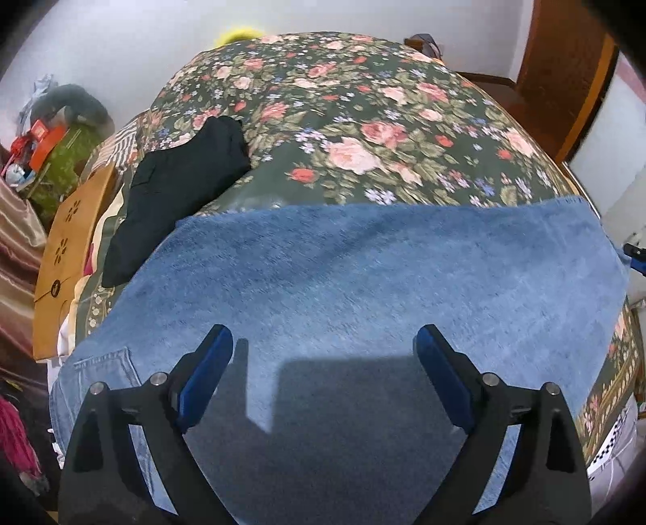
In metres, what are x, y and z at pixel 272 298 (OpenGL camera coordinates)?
(-0.029, -0.021, -0.137)

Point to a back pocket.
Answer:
(101, 374)

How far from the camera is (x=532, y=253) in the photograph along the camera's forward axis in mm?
153

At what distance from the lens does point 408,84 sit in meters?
0.319

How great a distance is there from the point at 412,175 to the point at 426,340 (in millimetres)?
185

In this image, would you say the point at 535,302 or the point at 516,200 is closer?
the point at 535,302

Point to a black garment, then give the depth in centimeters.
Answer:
[177,190], 25.4 centimeters

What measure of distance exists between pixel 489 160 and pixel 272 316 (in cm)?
30.5

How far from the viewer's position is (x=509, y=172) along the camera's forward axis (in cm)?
23.0

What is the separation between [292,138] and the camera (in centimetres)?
22.6

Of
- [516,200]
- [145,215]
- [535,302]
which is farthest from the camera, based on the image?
[145,215]

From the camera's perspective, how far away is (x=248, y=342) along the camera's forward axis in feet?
0.405

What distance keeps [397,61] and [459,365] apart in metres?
0.516

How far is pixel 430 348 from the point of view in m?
0.092

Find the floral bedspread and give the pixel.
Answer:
(355, 121)

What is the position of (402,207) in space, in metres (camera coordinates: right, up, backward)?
(0.054, 0.037, -0.163)

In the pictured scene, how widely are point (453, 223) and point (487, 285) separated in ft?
0.179

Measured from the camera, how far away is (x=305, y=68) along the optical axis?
403 mm

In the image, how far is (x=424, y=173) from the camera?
235 mm

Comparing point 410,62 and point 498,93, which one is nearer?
point 410,62
